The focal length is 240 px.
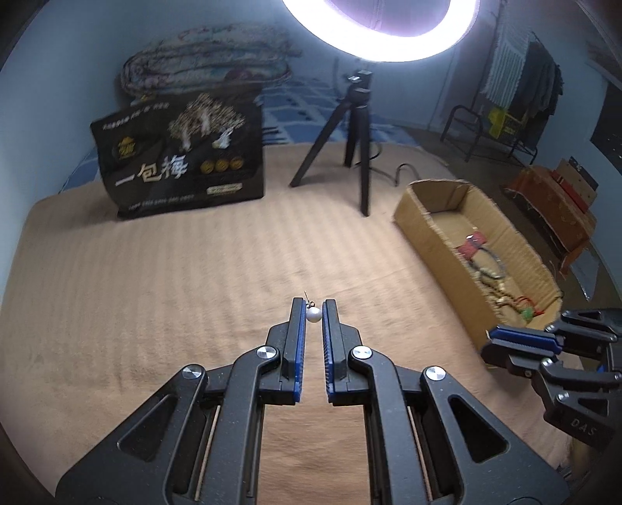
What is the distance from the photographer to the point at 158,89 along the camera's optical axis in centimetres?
64.9

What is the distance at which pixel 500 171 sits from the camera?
1561mm

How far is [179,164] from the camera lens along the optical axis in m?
0.269

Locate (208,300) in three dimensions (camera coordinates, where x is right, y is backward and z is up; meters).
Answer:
(-0.105, -0.222, -0.056)

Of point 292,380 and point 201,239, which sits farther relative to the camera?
point 201,239

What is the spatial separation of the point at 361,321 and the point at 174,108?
0.325m

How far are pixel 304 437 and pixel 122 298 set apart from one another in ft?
0.763

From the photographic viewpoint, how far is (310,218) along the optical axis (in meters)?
0.322

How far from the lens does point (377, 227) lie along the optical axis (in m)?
0.328

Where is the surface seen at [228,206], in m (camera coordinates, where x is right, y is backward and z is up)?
(-0.117, -0.317, 0.053)

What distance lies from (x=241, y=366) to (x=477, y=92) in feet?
6.742

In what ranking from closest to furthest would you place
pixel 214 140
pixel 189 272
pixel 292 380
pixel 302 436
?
1. pixel 292 380
2. pixel 302 436
3. pixel 189 272
4. pixel 214 140

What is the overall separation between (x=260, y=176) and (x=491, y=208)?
371mm

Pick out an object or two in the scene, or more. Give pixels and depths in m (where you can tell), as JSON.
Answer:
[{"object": "ring light", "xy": [381, 42]}, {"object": "black tripod", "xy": [364, 149], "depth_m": 0.305}, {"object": "black snack bag", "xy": [182, 155], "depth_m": 0.265}, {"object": "pearl earring", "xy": [313, 315], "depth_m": 0.131}, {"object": "tan blanket", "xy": [155, 291], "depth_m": 0.216}]

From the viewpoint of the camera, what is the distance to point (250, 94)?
0.245 m

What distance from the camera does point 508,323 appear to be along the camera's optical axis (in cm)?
22.7

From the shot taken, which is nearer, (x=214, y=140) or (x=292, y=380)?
(x=292, y=380)

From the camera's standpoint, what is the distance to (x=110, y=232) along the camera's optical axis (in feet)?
0.835
